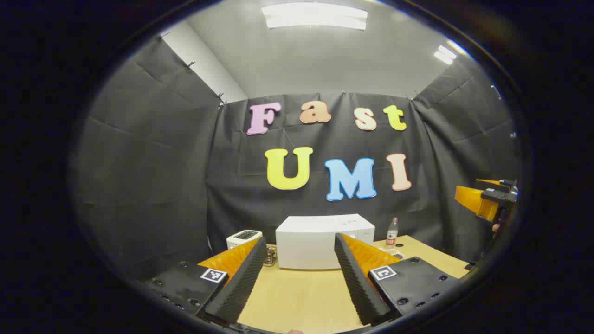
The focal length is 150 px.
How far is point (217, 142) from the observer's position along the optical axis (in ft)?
3.663

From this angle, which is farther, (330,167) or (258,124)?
(258,124)

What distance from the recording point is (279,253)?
1.901 feet

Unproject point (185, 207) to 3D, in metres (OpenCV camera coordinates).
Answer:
(-0.761, 0.292, 0.764)

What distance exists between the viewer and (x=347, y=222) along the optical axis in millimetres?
648

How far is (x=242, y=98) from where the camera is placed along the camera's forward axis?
8.324 feet

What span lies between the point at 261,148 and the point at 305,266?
94.8 centimetres

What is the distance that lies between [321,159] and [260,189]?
1.626ft

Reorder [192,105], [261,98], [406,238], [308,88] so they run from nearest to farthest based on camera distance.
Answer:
[406,238]
[192,105]
[261,98]
[308,88]

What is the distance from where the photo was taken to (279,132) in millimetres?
1149

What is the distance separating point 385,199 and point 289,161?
77.3 centimetres

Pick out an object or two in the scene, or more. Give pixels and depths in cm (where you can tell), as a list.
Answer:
- wooden table [297, 297]
- white toaster [243, 239]
- white microwave [325, 241]: 55.6 cm
- small wire rack [271, 256]

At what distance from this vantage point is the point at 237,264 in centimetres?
8.3

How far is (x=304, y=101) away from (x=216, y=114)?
865mm

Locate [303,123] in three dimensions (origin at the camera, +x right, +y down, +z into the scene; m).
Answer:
(0.050, -0.422, 1.155)

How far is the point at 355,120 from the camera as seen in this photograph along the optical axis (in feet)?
3.631

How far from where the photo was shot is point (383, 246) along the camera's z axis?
0.697m

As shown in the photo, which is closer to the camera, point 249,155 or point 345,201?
point 345,201
